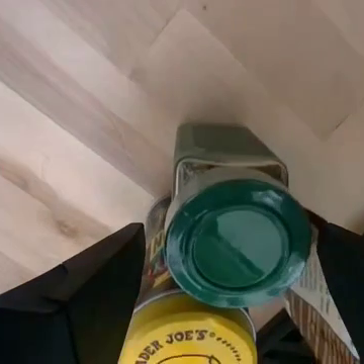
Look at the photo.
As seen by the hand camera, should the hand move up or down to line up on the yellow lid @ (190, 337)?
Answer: down
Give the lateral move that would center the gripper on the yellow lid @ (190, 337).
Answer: 0.5 in to the left
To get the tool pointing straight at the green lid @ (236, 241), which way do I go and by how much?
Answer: 0.0 in to the right, 0.3 in up
